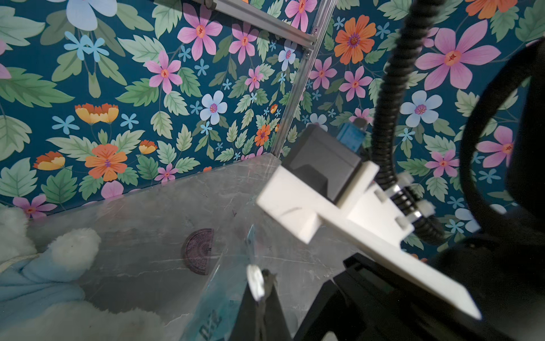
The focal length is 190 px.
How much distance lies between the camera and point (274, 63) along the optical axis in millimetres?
592

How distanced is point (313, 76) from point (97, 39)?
2.005ft

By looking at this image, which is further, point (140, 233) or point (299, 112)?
point (299, 112)

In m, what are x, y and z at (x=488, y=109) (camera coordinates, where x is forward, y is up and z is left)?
(0.072, 0.022, -0.085)

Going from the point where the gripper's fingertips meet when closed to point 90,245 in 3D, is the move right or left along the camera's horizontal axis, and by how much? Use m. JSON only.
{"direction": "left", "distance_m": 0.216}

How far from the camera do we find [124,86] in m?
0.357

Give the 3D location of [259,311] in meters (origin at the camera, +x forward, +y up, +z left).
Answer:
(0.068, -0.047, 0.001)

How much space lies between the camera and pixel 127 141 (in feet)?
1.339

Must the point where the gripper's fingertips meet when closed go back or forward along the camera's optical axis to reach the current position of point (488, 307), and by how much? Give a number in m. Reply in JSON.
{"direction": "back", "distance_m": 0.025}

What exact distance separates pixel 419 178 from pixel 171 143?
711 millimetres

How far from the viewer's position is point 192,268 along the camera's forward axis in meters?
0.359

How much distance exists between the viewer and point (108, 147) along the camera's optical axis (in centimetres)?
38.9

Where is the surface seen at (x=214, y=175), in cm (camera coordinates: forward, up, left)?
(59.5, -1.2, 15.4)

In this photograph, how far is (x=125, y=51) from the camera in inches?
13.05

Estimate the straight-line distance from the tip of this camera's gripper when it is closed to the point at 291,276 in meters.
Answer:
0.358

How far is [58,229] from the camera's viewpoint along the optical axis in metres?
0.341

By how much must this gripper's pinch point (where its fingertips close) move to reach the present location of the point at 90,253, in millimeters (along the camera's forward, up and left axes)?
(143, -45, 216)

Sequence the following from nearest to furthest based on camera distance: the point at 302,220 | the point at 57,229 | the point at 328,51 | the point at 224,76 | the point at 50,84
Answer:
the point at 302,220 → the point at 50,84 → the point at 57,229 → the point at 224,76 → the point at 328,51

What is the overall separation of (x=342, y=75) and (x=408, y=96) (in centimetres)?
20.5

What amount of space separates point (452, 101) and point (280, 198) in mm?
650

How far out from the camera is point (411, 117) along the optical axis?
1.792 ft

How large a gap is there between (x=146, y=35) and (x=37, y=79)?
6.69 inches

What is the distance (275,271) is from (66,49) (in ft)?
1.657

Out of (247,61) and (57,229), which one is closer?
(57,229)

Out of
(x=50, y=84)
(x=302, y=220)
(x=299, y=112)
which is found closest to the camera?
(x=302, y=220)

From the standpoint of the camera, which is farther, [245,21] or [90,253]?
[245,21]

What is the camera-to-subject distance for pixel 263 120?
2.325 ft
